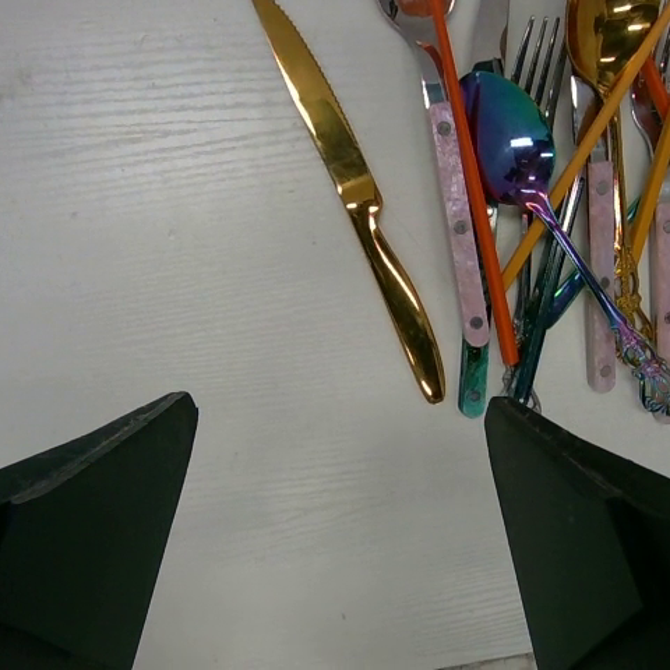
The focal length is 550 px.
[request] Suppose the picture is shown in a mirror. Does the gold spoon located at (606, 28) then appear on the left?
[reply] yes
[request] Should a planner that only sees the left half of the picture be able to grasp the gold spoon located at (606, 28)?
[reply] no
